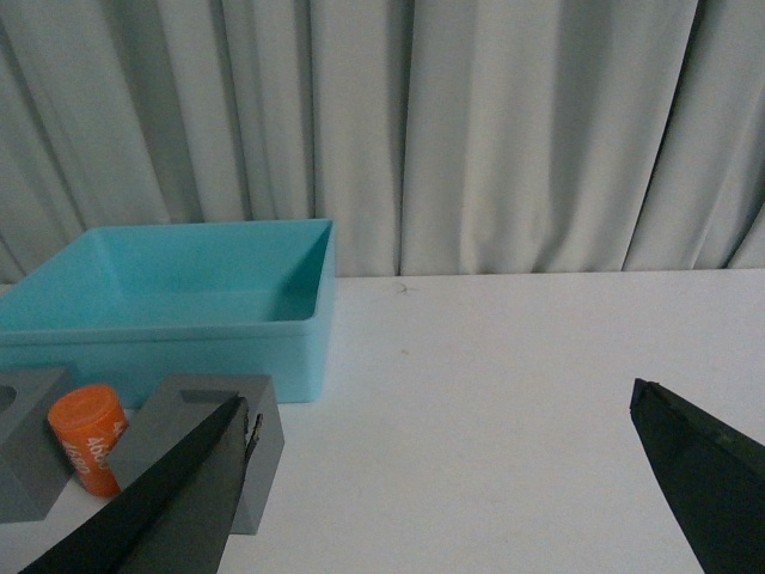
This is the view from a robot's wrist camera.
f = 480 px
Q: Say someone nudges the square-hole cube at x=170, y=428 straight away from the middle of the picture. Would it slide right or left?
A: Left
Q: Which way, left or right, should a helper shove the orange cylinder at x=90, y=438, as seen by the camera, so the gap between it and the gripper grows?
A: Left
